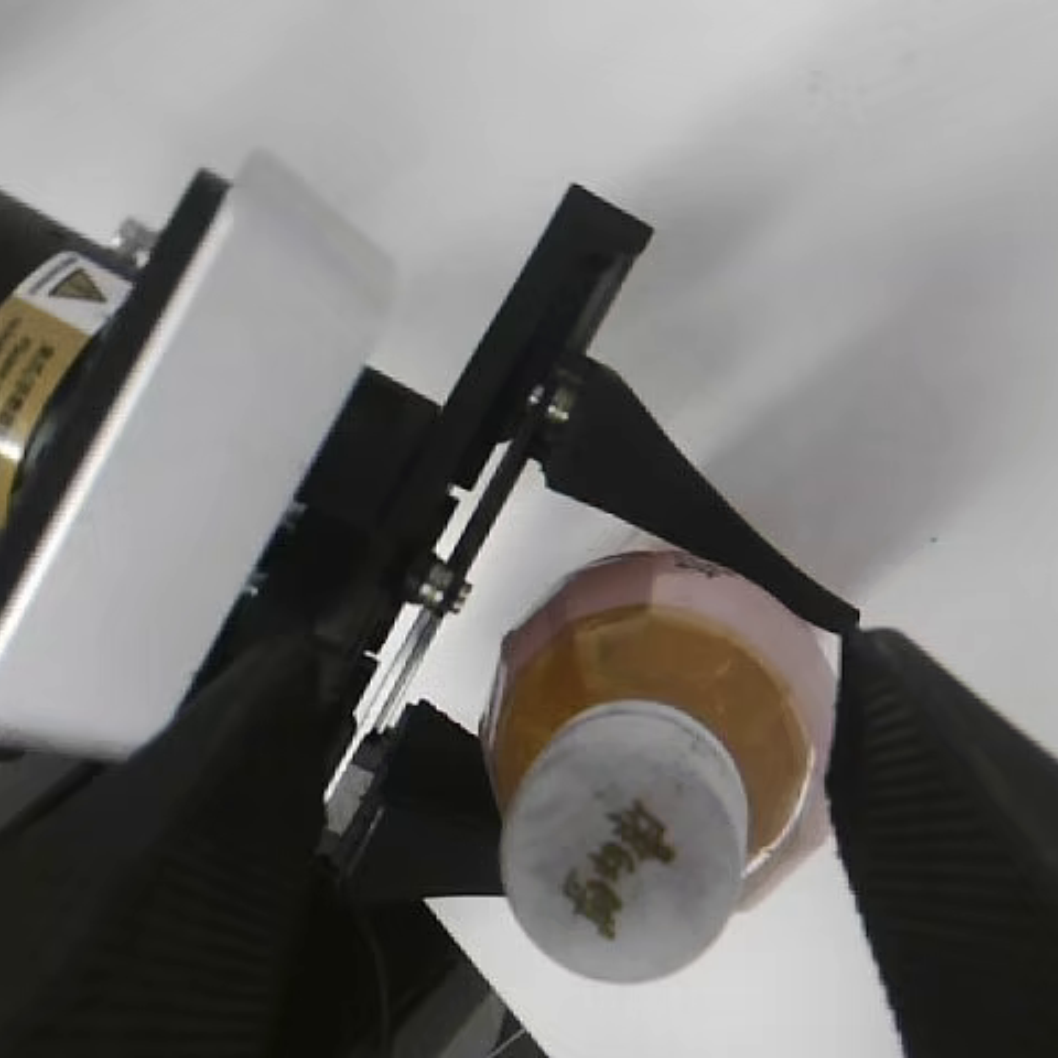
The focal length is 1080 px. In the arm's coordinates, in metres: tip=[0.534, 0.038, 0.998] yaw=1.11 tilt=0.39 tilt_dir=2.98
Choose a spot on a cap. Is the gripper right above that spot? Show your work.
Cap: pixel (620, 862)
Spot straight below the gripper: (611, 638)
Offset right in the picture ≈ 0.004 m
Offset up in the picture ≈ -0.018 m
Picture right, in the arm's axes = (cos(yaw), sin(yaw)) = (cos(1.11), sin(1.11)) = (0.445, 0.896)
Picture up, in the arm's axes = (-sin(yaw), cos(yaw)) = (-0.896, 0.445)
Move = offset right * picture right + offset up * picture up = 0.004 * (0.445, 0.896) + (-0.018) * (-0.896, 0.445) = (0.018, -0.004) m
New position = tip + move = (0.534, 0.038) + (0.018, -0.004) = (0.552, 0.034) m
Length of the move = sqrt(0.018^2 + (-0.004)^2) = 0.018 m
Lined up (within 0.02 m)? 0.018 < 0.02, so yes
